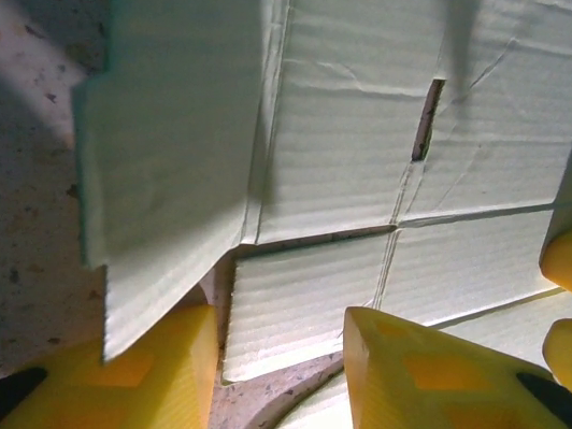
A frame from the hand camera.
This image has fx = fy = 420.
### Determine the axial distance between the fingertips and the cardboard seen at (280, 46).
1.3 centimeters.

